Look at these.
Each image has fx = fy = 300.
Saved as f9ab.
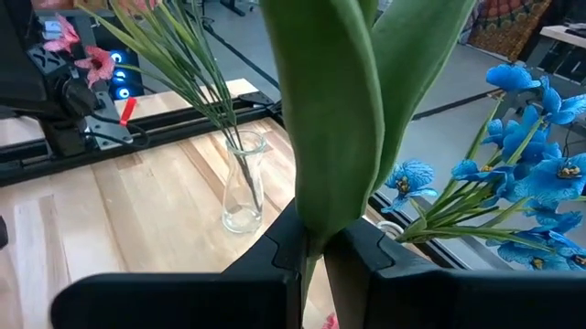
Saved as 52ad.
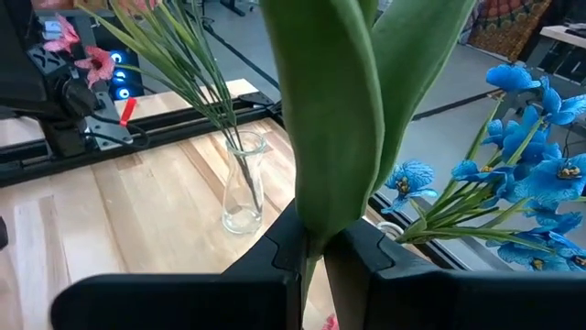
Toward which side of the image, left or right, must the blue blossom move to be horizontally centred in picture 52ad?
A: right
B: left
B
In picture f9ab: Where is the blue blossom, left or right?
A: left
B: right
B
